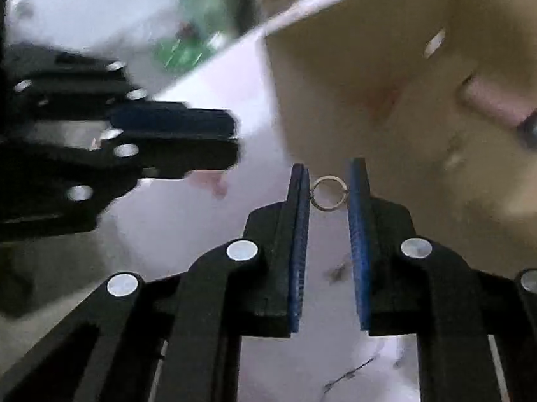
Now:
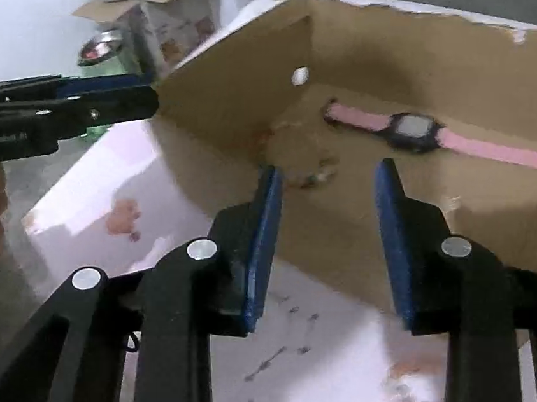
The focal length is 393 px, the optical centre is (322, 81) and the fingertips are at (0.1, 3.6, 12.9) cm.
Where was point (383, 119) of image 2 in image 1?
[522, 112]
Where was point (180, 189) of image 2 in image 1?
[286, 142]
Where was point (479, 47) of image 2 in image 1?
out of view
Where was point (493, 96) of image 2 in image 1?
out of view
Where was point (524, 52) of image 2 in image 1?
out of view
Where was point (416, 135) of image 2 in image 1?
out of view
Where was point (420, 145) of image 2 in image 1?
out of view
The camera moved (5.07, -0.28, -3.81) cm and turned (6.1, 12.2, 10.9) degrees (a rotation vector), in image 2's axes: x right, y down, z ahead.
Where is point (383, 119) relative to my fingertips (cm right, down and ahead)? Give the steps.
In image 1: (522, 112)
Lens distortion: too large to triangulate
Depth by eye ≈ 38.4 cm
Right of the camera = (x − centre x) × depth / focal length = (383 − 322) × 38.4 / 393 = 6.0 cm
Down from the camera = (y − centre y) × depth / focal length = (119 − 81) × 38.4 / 393 = 3.7 cm
Offset = (right, down, depth) − fingertips = (6.0, 3.7, 38.4) − (0.1, 3.6, 12.9) = (5.9, 0.1, 25.5) cm
Between the fingers? no
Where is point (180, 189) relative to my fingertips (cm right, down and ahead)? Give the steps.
In image 1: (286, 142)
Lens distortion: too large to triangulate
Depth by eye ≈ 32.9 cm
Right of the camera ≈ -12.8 cm
Down from the camera ≈ 9.8 cm
Offset = (right, down, depth) − fingertips = (-12.8, 9.8, 32.9) − (0.1, 3.6, 12.9) = (-12.9, 6.2, 20.0) cm
Between the fingers? no
